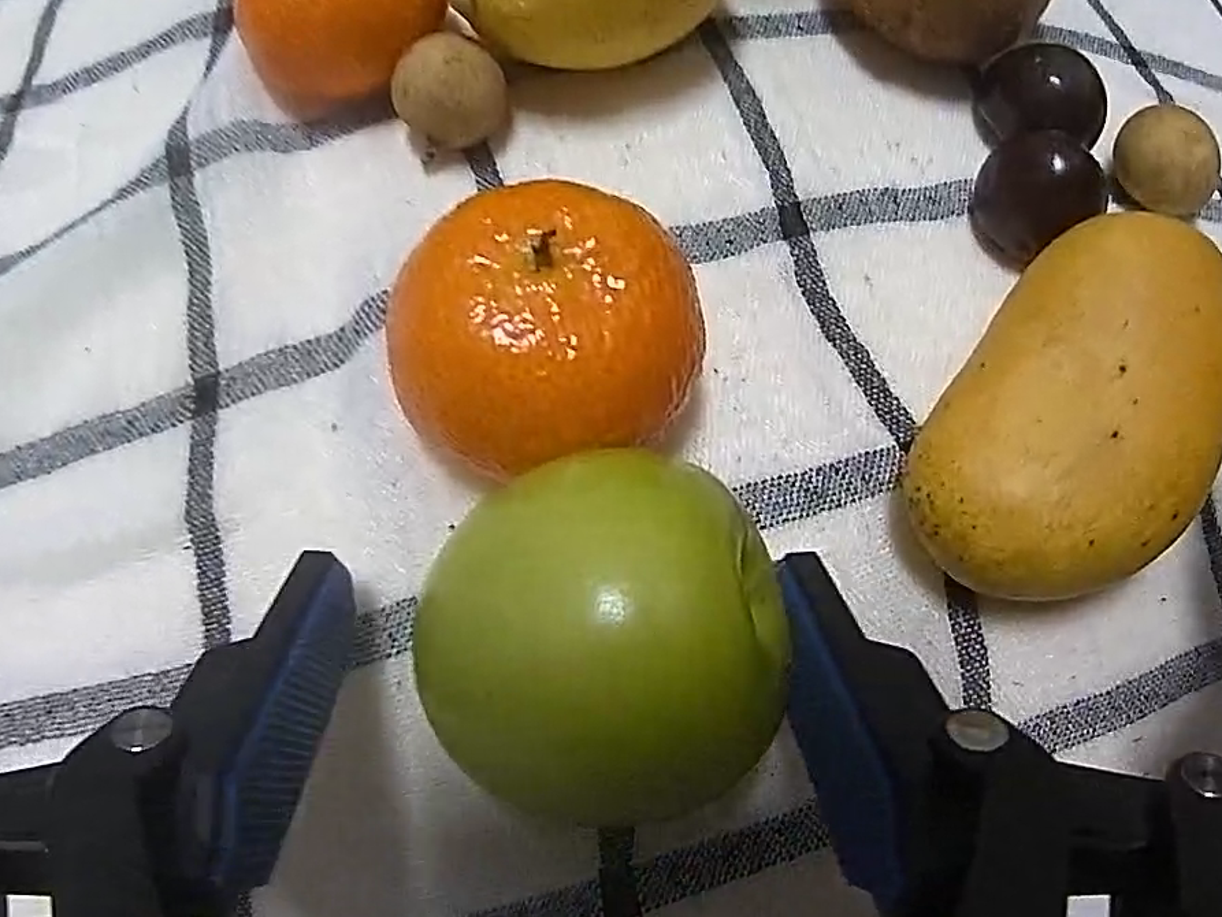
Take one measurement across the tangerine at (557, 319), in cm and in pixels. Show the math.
Actual size ≈ 4.5 cm
Endpoints: (389, 358), (697, 288)
Apparent size = sqrt((697 - 389)^2 + (358 - 288)^2) = 316 px
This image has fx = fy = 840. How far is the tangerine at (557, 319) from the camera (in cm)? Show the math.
Depth = focal length * actual size / apparent size = 840 * 4.5 / 316 = 12.0 cm
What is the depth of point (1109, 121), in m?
0.17
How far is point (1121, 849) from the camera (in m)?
0.06
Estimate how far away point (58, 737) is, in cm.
11.7
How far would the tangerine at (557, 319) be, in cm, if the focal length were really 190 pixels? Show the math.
Depth = focal length * actual size / apparent size = 190 * 4.5 / 316 = 2.7 cm
